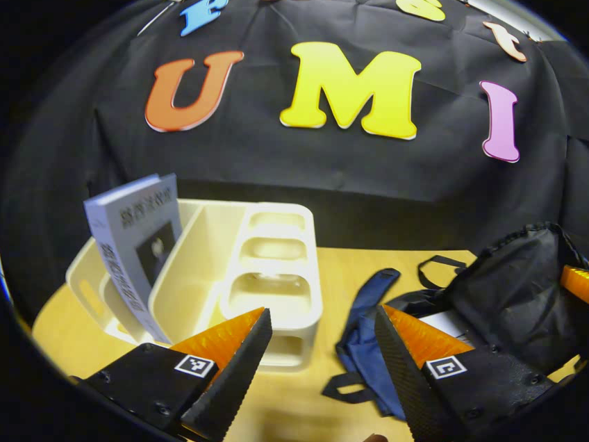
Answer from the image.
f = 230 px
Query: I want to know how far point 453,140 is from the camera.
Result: 16.1 inches
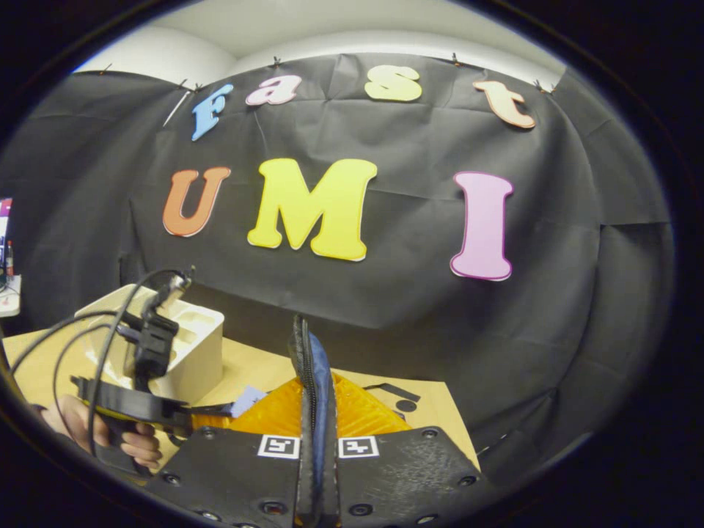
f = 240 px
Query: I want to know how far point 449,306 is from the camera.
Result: 21.8 inches
